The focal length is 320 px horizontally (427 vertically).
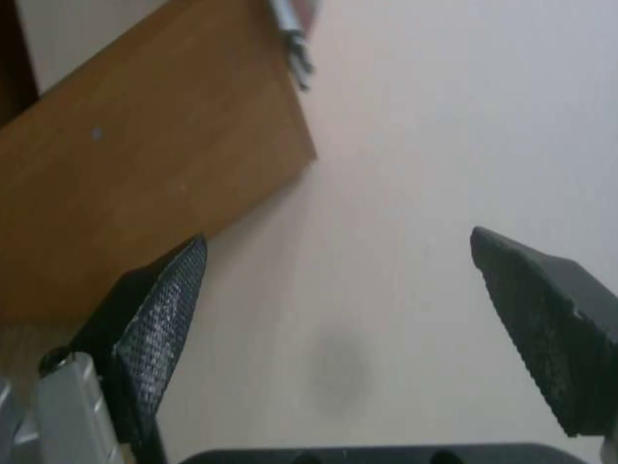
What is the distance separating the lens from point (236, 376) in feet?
1.713

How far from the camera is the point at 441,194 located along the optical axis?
49.7 centimetres

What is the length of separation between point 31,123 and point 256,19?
6.80 inches

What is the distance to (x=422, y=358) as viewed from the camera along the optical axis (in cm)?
47.2

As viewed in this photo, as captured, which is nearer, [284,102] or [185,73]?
[185,73]

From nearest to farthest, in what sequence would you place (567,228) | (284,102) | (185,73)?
(185,73) → (284,102) → (567,228)

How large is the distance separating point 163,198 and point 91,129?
130 millimetres

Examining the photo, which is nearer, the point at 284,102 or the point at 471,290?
the point at 284,102

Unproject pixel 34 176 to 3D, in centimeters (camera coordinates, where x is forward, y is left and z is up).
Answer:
(26.7, 23.1, 3.5)

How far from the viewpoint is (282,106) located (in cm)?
36.1

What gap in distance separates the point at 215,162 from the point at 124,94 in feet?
0.447

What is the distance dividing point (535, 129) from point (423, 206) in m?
0.195

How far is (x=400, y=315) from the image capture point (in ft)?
1.592

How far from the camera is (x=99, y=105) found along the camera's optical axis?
24.4 cm

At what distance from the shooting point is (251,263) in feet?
1.756

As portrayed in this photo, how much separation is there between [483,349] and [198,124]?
44.1cm

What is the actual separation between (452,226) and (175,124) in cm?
39.9

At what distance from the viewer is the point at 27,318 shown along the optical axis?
441 mm

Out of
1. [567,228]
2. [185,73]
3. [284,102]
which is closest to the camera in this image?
[185,73]

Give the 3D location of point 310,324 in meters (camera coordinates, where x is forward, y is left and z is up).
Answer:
(0.509, -0.003, -0.111)

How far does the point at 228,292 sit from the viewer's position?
53.8 cm

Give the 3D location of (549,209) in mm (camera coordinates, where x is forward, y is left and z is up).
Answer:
(470, -360, 25)

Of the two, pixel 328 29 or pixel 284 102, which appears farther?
pixel 328 29
